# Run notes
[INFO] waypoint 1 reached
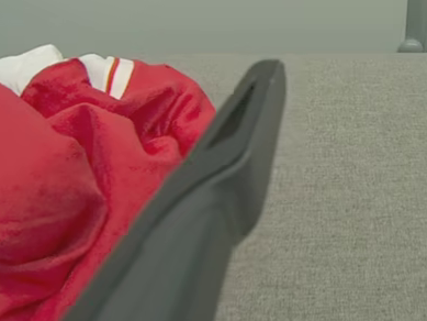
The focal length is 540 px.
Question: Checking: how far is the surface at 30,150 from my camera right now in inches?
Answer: 9.1

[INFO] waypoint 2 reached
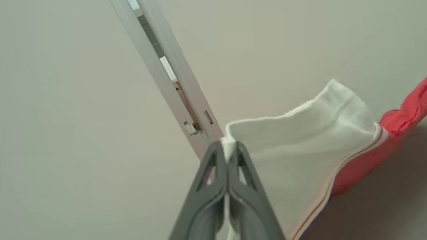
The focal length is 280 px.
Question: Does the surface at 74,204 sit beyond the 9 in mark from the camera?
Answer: yes

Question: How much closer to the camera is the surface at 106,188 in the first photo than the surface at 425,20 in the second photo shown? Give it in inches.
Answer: 25.3

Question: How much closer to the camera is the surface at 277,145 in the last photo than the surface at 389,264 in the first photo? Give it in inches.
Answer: 5.4

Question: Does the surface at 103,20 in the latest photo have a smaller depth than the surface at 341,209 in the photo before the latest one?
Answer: no

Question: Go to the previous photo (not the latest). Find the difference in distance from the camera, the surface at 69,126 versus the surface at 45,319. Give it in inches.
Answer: 1.6

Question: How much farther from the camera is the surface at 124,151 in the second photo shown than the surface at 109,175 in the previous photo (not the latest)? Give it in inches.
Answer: 12.7

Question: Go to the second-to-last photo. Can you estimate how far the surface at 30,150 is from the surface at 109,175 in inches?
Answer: 1.3

